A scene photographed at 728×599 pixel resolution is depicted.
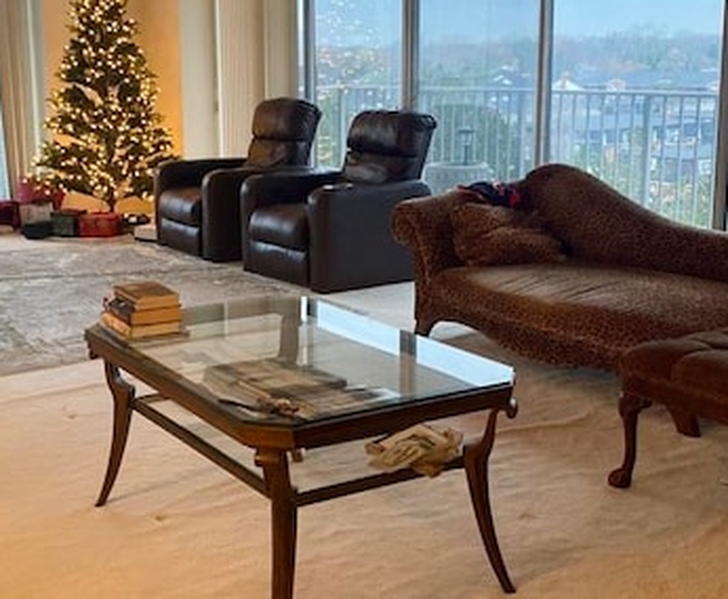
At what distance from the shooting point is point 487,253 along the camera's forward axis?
15.5 ft

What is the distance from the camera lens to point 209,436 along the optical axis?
3.65m

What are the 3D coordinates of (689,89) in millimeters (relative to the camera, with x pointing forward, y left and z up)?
(5399, -1558, 1010)

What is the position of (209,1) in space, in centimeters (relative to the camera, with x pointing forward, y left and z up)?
(875, 122, 236)

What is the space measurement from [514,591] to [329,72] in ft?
18.7

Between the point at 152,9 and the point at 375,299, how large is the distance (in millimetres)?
4286

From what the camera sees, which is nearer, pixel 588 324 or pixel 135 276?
pixel 588 324

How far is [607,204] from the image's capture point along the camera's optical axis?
482cm

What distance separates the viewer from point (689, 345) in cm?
336

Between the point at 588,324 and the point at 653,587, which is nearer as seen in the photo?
the point at 653,587

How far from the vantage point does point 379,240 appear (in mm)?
6215

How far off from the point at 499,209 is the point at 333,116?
10.9 feet

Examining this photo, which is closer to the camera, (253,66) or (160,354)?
(160,354)

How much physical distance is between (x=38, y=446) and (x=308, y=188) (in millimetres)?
3379

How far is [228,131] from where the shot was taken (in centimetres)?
889

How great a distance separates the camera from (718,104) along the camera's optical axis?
5244 mm

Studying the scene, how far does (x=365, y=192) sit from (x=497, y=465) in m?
2.76

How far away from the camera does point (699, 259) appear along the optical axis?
4418 mm

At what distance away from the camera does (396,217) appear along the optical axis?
488 cm

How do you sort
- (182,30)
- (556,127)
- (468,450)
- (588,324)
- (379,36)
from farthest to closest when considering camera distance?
(182,30)
(379,36)
(556,127)
(588,324)
(468,450)

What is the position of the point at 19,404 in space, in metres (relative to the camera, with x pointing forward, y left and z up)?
(4.21, 1.30, -0.40)

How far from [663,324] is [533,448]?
0.61 meters

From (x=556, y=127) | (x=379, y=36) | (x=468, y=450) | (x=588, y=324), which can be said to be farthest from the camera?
(x=379, y=36)
